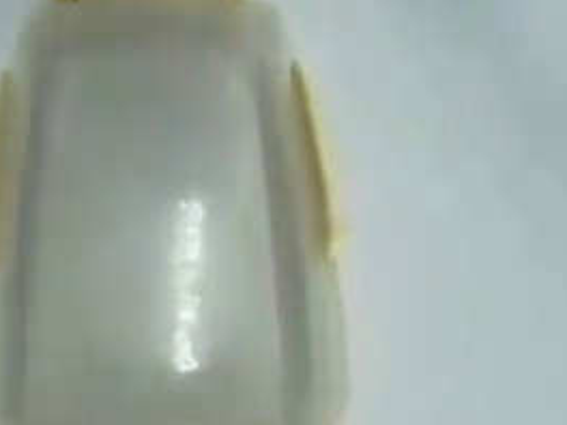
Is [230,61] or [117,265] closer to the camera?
[117,265]

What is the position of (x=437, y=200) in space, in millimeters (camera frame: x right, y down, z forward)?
(71, -6, 201)

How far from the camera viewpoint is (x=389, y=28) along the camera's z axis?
24.5cm

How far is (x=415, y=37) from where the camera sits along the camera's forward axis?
0.249 meters

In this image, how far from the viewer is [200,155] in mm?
169

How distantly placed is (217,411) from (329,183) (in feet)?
0.327

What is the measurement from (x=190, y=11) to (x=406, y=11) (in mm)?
135

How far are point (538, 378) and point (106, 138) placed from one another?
0.708ft

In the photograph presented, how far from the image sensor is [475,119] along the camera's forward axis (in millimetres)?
232

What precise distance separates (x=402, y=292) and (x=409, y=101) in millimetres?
99

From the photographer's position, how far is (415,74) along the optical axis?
234 mm

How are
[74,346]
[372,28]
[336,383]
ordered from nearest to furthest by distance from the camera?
[74,346] < [336,383] < [372,28]

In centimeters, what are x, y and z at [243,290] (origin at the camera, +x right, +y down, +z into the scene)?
(-1.3, 2.6, 14.8)

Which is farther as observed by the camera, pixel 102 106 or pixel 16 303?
pixel 102 106

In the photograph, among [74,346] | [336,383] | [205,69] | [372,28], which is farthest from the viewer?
[372,28]

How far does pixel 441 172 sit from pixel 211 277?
12.4 cm

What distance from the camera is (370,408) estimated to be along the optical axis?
156mm

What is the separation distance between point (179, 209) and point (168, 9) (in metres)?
0.115

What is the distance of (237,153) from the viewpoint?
0.174 meters

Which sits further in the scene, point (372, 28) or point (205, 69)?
point (372, 28)

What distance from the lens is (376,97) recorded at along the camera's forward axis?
0.715 ft

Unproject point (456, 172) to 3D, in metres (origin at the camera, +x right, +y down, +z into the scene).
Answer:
(0.085, -0.020, 0.211)

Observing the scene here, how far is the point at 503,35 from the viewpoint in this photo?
11.07 inches
